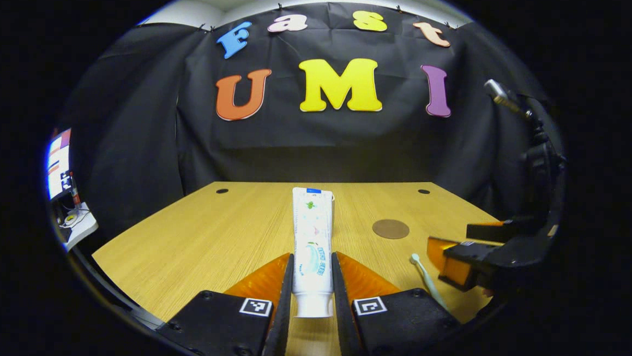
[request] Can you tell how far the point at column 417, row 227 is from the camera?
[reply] Approximately 14.0in.
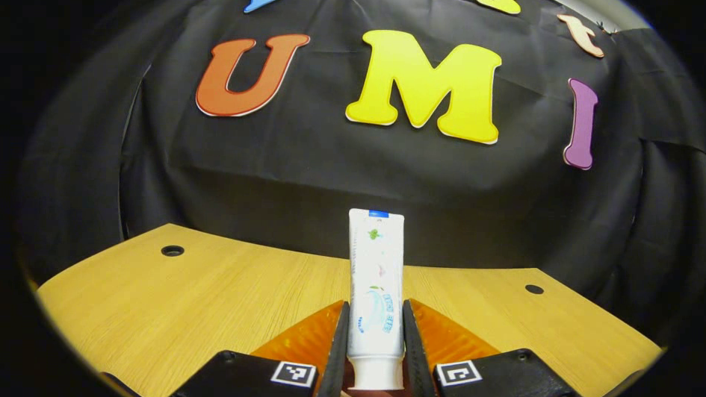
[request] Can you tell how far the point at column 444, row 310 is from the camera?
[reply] Approximately 12.9in.
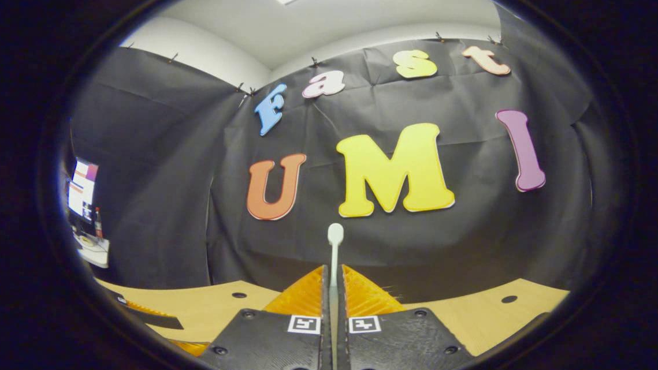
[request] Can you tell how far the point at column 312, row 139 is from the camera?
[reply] Approximately 30.6in.
